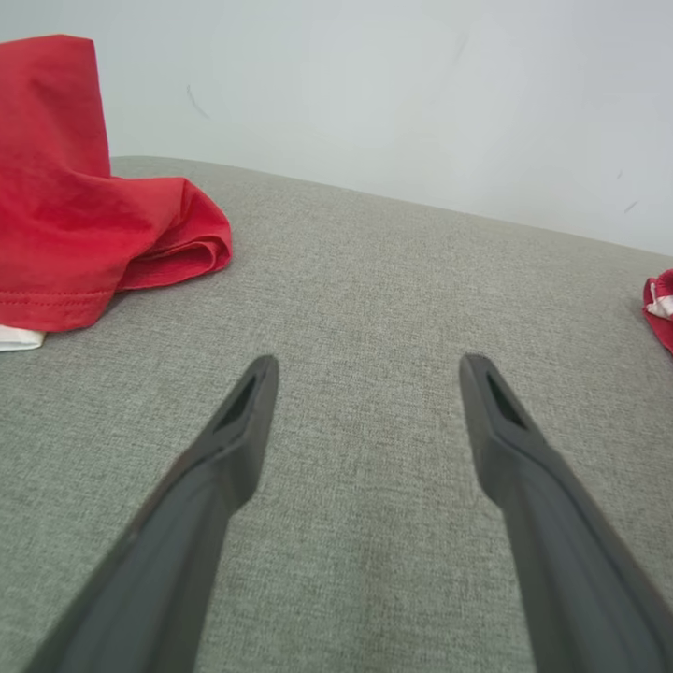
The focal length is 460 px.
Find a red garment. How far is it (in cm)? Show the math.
Position in the image: (8, 236)
Endpoints: (27, 328), (41, 37)
Span in the image = √((41 - 27)² + (328 - 37)²) = 291 px
Physical span ≈ 12.7 cm
Distance from the camera = focal length · physical span / span in the image = 460 · 12.7 / 291 = 20.1 cm
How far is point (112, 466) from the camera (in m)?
0.158
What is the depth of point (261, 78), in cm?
51.1
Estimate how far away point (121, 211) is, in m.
0.211
